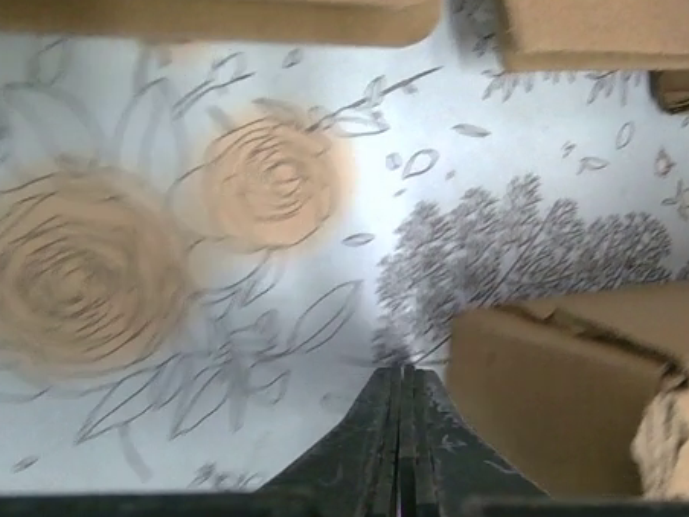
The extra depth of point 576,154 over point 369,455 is 2.8 in.
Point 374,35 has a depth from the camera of 4.8 in.
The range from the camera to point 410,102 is 5.7 in.
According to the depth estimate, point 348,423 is 4.1 in from the camera.
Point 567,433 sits 4.8 in from the camera.
